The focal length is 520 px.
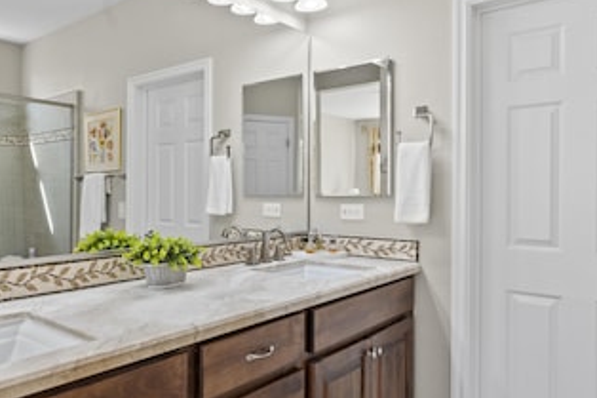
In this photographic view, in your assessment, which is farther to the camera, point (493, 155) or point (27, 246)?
point (493, 155)

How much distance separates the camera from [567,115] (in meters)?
2.41

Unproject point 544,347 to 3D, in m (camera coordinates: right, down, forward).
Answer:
(0.98, 0.62, 2.47)

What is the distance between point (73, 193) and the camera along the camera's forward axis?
5.45ft

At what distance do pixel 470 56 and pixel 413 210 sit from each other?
708 mm

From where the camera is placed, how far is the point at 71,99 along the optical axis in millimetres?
1652

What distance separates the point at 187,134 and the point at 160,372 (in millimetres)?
1209

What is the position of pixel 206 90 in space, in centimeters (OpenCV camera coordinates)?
(-42, -48, 227)

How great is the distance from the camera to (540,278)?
2.48 m

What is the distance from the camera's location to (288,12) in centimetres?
282

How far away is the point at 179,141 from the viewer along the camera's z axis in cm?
213

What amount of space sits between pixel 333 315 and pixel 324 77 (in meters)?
1.42

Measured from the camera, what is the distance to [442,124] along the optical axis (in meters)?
2.54

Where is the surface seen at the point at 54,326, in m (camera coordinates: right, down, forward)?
(-0.62, 0.33, 1.23)

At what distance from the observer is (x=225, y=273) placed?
2.19m

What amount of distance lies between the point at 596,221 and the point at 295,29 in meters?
1.60

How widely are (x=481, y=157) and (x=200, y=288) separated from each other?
4.74 ft

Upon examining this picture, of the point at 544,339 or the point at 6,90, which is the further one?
the point at 544,339

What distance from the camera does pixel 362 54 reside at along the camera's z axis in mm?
2762

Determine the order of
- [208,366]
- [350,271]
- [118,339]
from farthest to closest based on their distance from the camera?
[350,271] → [208,366] → [118,339]

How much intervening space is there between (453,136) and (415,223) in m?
0.42

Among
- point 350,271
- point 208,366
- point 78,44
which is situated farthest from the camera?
point 350,271

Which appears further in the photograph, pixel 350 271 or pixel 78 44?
pixel 350 271
